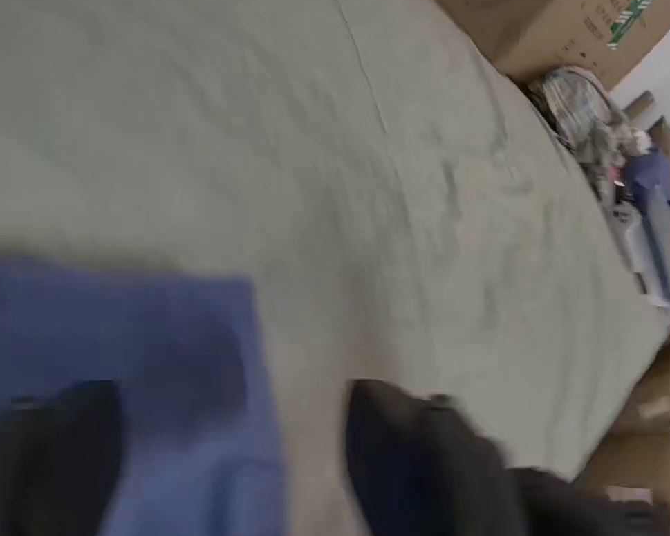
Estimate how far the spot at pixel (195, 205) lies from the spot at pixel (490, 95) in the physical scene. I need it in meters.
A string stretched from the spot at pixel (490, 95) to the spot at pixel (195, 205) would measure 0.547 m.
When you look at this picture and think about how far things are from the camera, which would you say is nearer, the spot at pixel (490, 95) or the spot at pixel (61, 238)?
Between the spot at pixel (490, 95) and the spot at pixel (61, 238), the lens is nearest to the spot at pixel (61, 238).
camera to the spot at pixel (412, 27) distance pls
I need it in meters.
The spot at pixel (412, 27) appears at a camera distance of 0.546 m.
